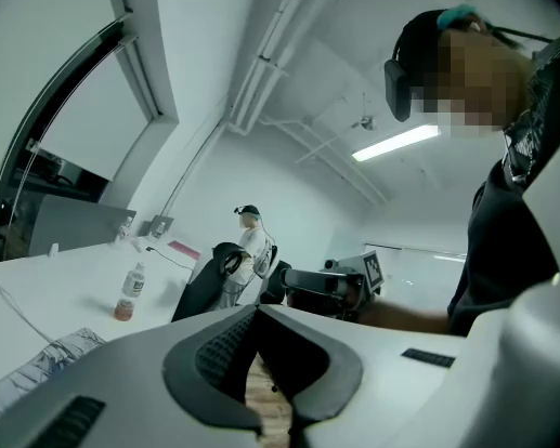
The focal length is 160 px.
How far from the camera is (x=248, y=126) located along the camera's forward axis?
2283mm

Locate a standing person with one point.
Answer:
(251, 239)

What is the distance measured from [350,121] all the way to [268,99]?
4.736ft

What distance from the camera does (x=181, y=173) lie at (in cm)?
185.0

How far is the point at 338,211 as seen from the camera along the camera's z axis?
3589 millimetres

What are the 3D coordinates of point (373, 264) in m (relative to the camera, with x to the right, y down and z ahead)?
(0.166, 0.070, 0.273)

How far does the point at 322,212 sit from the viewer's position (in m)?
3.39

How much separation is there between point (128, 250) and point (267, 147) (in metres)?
2.71

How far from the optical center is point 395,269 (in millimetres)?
2955

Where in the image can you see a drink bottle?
(130, 294)

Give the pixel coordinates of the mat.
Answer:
(28, 370)

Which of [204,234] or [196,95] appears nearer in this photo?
[196,95]

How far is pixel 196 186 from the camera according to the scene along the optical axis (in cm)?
234.9

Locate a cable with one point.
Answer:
(11, 303)

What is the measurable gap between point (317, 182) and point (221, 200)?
1968 millimetres

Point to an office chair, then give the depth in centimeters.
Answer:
[217, 281], 67.4 centimeters

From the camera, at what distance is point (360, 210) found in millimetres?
3905

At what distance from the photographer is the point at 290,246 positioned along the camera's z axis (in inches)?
121.64

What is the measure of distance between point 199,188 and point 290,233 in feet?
5.87

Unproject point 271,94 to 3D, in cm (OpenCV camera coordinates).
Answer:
(-8.1, -220.6, 238.9)

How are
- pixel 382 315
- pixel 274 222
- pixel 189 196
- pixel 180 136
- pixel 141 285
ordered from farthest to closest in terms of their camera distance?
pixel 274 222
pixel 189 196
pixel 180 136
pixel 141 285
pixel 382 315

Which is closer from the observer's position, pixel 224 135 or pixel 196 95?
pixel 196 95
